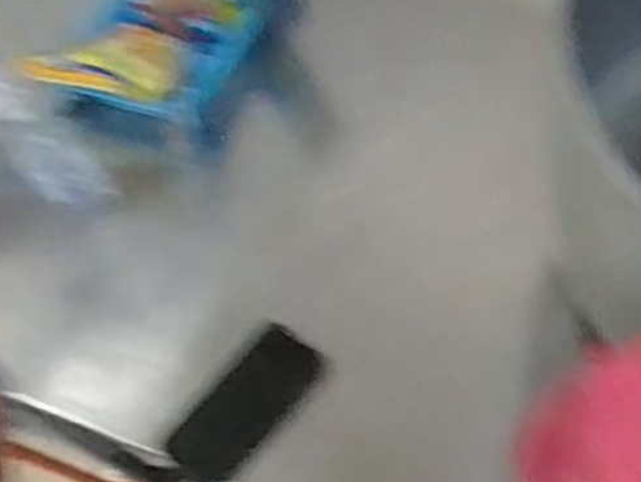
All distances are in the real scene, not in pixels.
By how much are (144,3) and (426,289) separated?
522 mm

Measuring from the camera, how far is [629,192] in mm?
721

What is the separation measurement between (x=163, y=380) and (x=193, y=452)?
8.3 centimetres

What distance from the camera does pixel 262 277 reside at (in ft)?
2.69

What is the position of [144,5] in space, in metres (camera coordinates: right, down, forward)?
(-0.221, -0.301, 0.974)

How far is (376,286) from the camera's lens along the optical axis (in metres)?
0.82

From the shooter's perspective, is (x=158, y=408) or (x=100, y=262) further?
(x=100, y=262)

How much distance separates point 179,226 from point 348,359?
248 mm

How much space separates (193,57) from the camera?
0.90 meters

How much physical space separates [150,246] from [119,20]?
32.6 centimetres

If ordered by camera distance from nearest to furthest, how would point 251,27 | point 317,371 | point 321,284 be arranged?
point 317,371, point 321,284, point 251,27

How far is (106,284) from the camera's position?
2.757ft

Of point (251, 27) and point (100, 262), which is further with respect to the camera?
point (251, 27)

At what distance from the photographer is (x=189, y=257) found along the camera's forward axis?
0.85m

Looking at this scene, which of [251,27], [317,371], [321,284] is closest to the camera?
[317,371]

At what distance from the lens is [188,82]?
886 millimetres

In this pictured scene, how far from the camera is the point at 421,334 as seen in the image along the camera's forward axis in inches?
32.39

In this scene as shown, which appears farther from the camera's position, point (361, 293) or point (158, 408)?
point (361, 293)

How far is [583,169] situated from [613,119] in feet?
0.19

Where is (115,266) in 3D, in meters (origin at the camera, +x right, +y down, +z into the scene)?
(-0.224, 0.029, 0.847)

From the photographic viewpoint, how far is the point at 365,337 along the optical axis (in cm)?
83.3

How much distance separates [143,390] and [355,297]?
0.24 metres

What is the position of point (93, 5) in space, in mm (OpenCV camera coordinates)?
(-283, -299, 977)
